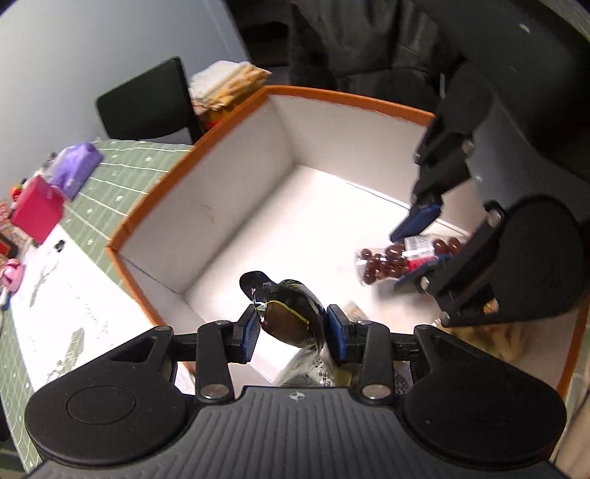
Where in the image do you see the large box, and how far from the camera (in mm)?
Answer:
x=155, y=195, 203mm
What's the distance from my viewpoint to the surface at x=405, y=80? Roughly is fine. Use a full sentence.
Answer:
The depth of the surface at x=405, y=80 is 470mm.
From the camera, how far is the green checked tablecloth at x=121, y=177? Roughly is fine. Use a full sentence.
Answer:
The green checked tablecloth at x=121, y=177 has a depth from the camera of 473mm.
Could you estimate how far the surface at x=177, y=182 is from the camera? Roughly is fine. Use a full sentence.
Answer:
From the viewpoint of this photo, the surface at x=177, y=182 is 214mm away.
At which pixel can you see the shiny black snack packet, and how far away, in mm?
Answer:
x=291, y=313, 131mm
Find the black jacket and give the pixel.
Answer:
x=368, y=48
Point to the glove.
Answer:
I can't answer that: there isn't a glove in the photo.
